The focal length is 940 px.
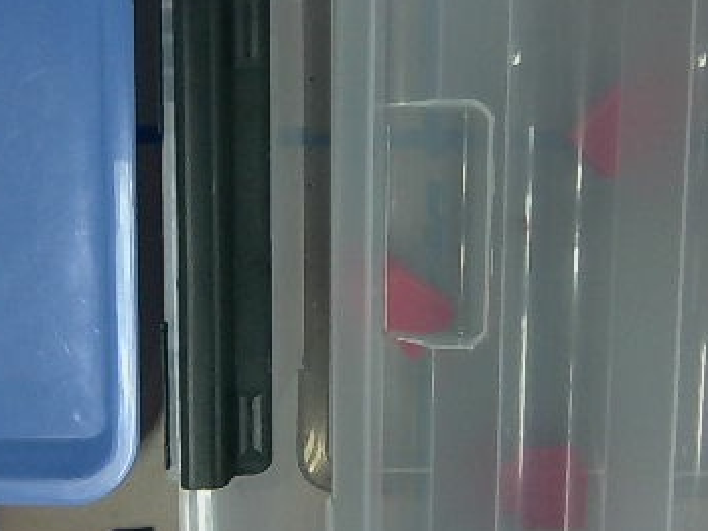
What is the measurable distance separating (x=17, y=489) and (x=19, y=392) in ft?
0.166

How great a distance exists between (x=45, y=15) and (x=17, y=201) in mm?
98

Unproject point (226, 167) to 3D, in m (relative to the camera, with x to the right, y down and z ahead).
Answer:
(-0.043, -0.034, 0.319)

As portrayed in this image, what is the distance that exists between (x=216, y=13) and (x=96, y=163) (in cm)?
20.6

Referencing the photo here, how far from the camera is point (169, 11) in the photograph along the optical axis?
1.022 feet

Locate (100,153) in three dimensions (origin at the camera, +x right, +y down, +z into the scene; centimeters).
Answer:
(-13.2, -5.9, 48.8)

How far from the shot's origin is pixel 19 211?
496 mm

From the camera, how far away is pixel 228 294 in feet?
1.076

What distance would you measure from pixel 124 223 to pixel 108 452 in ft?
0.402

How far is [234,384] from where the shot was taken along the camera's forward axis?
1.100 feet

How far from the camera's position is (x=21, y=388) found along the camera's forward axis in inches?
20.21

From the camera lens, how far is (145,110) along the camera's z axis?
480 mm

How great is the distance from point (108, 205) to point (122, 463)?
0.437 feet

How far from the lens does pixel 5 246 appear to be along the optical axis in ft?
1.638

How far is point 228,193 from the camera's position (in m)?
0.321

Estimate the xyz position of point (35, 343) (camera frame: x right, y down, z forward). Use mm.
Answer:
(-170, 41, 508)

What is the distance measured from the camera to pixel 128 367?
0.487 meters

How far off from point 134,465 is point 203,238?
9.37 inches
